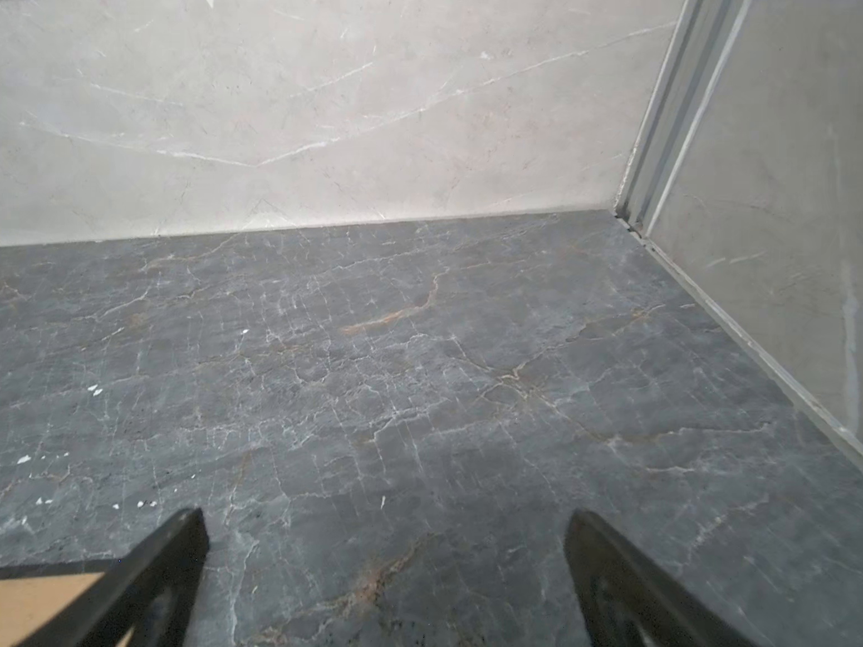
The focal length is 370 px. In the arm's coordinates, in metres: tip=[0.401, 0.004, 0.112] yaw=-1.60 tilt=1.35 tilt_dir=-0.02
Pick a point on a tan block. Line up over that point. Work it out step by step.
Tan block: at (3, 606)
Where the gripper would land: (403, 642)
Offset right in the image ≈ -0.178 m
Offset up in the image ≈ 0.009 m
Image right, in the arm's axes = (cos(yaw), sin(yaw)) = (cos(-1.60), sin(-1.60)) = (-0.029, -1.000)
Image up, in the arm's axes = (-sin(yaw), cos(yaw)) = (1.000, -0.029)
Move = offset right × image right + offset up × image up = -0.178 × (-0.029, -1.000) + 0.009 × (1.000, -0.029) = (0.014, 0.178) m
Goal = tip + move = (0.401, 0.004) + (0.014, 0.178) = (0.415, 0.182) m
Distance to move = √(0.014² + 0.178²) = 0.179 m
Lined up before the move (within 0.02 m)? 0.179 ≥ 0.02, so no
